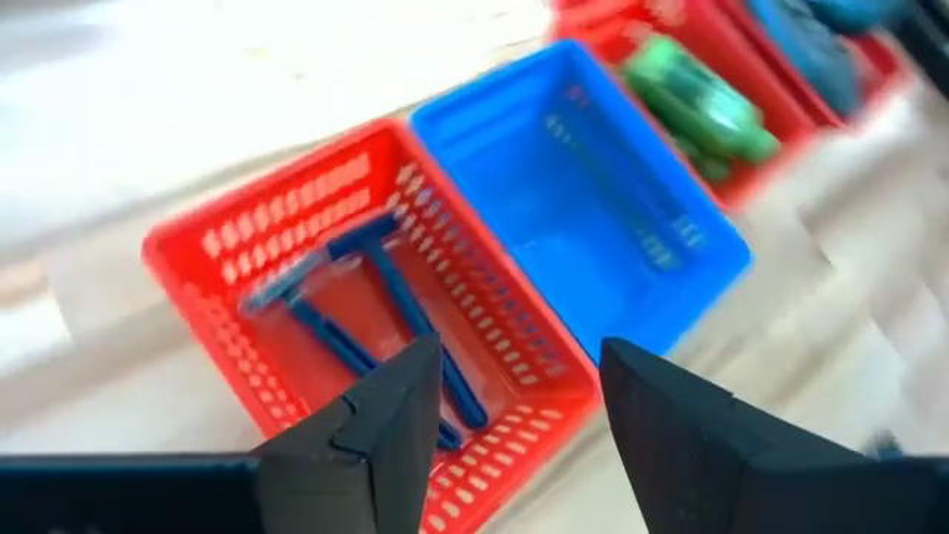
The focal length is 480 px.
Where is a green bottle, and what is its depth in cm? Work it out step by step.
Pixel: (703, 110)
Edge pixels: (633, 53), (765, 160)
Apparent size = √((765 - 633)² + (160 - 53)²) = 170 px
Physical size ≈ 12.2 cm
Distance = focal length · physical size / apparent size = 480 · 12.2 / 170 = 34.4 cm
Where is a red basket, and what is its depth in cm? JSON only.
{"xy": [229, 245], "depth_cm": 21.0}
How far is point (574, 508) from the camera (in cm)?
28.2
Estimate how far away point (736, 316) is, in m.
0.322
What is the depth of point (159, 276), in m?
0.172
